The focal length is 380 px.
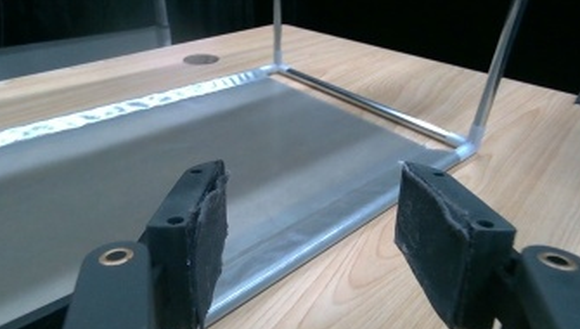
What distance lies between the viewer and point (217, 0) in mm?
2191

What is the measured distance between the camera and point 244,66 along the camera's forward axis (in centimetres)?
50.4

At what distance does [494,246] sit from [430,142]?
0.293 meters

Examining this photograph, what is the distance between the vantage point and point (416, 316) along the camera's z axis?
0.625 ft

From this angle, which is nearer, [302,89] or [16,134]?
[16,134]

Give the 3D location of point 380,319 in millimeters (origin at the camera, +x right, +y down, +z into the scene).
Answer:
(45, 77, 187)

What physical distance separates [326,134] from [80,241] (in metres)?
0.219

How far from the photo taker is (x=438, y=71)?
524 mm

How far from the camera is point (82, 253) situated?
0.695 feet

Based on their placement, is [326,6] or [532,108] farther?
[326,6]

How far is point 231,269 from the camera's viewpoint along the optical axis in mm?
209

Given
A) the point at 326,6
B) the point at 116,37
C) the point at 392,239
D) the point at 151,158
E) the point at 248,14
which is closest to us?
the point at 392,239

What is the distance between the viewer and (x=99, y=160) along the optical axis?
295 mm

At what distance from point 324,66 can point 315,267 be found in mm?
360

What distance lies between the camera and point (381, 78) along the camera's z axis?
0.486m

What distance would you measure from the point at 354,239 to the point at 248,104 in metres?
0.214

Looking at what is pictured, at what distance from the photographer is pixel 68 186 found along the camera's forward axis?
26.5cm

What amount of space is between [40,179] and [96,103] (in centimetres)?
14.1

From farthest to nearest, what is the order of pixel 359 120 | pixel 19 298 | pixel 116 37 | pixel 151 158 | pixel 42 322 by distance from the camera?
pixel 116 37 > pixel 359 120 > pixel 151 158 > pixel 19 298 > pixel 42 322

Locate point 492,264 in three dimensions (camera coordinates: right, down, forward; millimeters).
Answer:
(39, 19, 73)

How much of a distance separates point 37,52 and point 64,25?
272 mm

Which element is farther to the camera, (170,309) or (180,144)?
(180,144)

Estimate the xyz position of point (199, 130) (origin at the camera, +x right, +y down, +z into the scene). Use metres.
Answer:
(-0.084, -0.031, 0.346)
